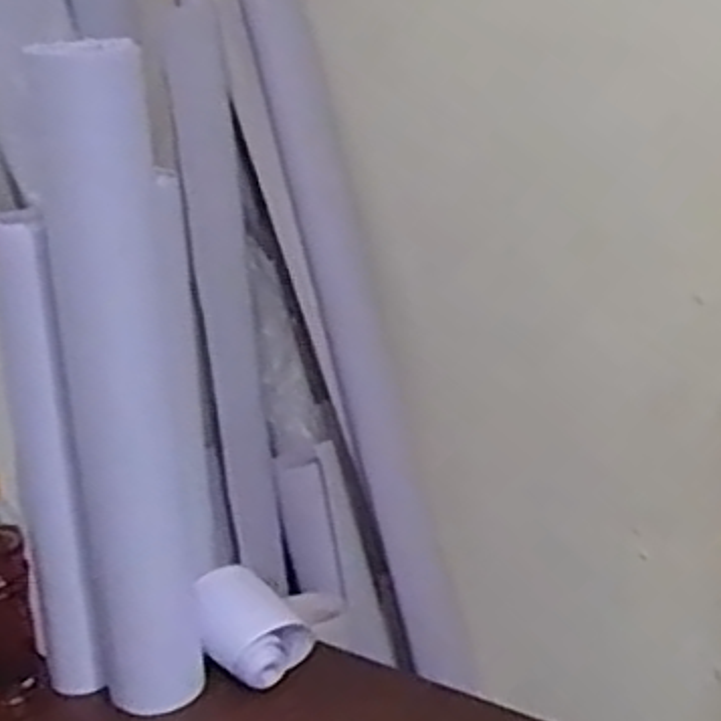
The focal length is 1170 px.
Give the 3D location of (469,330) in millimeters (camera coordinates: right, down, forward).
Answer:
(107, -30, 1146)

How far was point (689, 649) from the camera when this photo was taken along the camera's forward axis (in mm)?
1136

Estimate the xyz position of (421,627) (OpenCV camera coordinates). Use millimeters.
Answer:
(64, 281, 1228)

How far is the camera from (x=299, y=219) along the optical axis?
1.202 metres

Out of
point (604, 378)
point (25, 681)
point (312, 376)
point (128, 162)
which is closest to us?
point (128, 162)

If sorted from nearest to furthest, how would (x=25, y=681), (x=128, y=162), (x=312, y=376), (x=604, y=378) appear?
(x=128, y=162), (x=25, y=681), (x=604, y=378), (x=312, y=376)

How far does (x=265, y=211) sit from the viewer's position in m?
1.208

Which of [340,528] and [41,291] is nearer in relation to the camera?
[41,291]

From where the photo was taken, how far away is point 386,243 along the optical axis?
1173 millimetres

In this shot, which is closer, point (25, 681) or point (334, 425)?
point (25, 681)

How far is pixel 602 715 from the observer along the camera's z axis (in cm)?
118.4

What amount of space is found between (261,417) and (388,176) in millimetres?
274

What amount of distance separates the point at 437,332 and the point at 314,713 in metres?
0.416

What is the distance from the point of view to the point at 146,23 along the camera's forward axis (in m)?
1.000

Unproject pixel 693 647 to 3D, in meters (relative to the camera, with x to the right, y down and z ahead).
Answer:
(0.329, 0.283, 1.135)

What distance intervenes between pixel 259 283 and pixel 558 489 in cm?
36.8

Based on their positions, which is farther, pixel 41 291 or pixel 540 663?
pixel 540 663

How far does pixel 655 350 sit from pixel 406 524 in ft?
1.058

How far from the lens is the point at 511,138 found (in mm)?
1128

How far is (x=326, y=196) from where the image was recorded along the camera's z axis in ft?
3.952

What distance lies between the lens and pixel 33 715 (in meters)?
0.889

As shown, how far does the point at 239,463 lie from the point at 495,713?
404 millimetres

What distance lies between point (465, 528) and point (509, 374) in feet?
0.580
